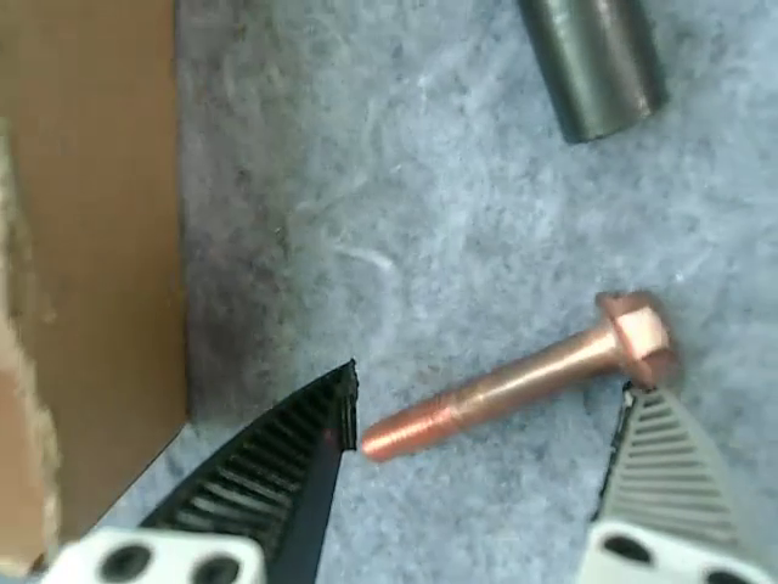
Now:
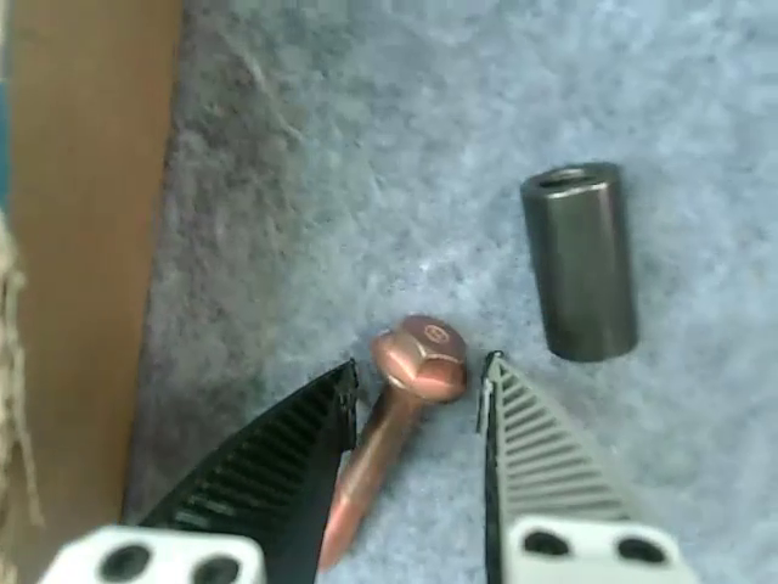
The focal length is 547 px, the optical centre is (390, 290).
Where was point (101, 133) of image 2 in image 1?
out of view
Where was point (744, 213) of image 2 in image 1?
out of view
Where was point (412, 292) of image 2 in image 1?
[418, 116]
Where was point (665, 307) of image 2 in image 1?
[710, 77]
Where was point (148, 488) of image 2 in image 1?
[209, 372]
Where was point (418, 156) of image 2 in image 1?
out of view
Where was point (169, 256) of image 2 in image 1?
[192, 122]
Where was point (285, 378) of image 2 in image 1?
[310, 237]
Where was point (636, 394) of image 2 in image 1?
[696, 199]
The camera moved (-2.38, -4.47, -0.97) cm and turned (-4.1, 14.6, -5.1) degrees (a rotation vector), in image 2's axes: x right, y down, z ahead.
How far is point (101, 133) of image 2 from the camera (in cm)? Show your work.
In image 1: out of view, so can't triangulate
Depth ≈ 8.3 cm
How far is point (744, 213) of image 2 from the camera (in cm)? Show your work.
In image 1: out of view, so can't triangulate
Depth ≈ 10.9 cm
